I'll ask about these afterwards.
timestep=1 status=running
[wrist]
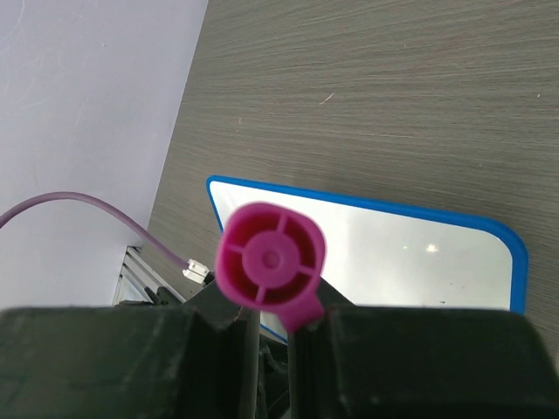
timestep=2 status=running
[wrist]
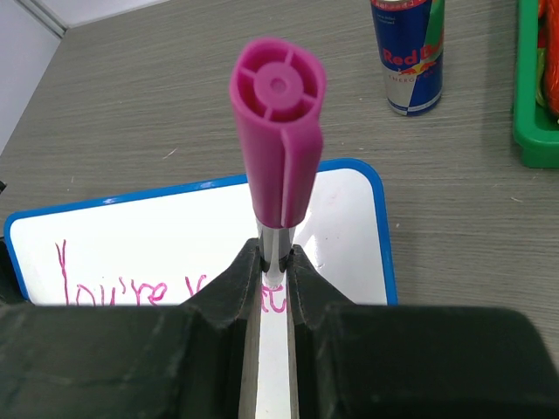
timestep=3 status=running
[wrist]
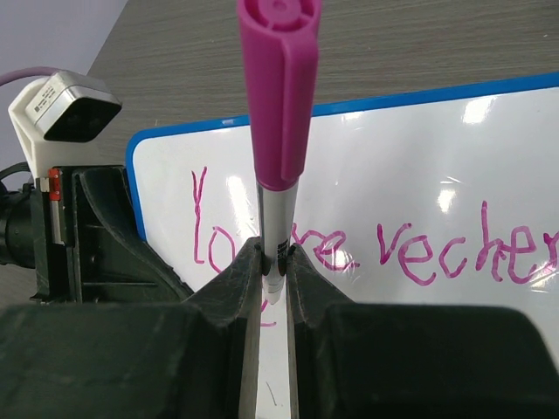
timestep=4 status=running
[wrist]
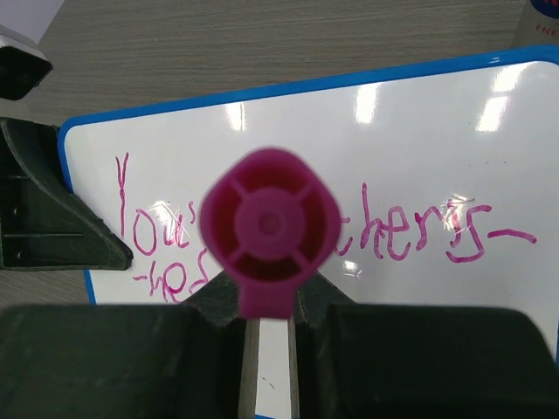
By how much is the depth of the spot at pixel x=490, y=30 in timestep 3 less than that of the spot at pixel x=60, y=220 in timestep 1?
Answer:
393 millimetres
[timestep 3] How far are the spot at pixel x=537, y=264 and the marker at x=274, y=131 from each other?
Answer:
152 millimetres
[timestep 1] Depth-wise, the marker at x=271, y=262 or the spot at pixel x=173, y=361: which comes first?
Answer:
the spot at pixel x=173, y=361
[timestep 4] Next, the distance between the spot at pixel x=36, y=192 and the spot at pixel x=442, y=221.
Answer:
250 millimetres
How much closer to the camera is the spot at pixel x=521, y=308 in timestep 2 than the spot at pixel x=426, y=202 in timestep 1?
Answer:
92 millimetres
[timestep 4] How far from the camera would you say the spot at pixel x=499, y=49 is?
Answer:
299 millimetres
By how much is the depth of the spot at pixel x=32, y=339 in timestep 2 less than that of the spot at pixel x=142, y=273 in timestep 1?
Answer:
715 millimetres
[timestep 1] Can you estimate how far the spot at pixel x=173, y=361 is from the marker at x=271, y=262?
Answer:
31 millimetres
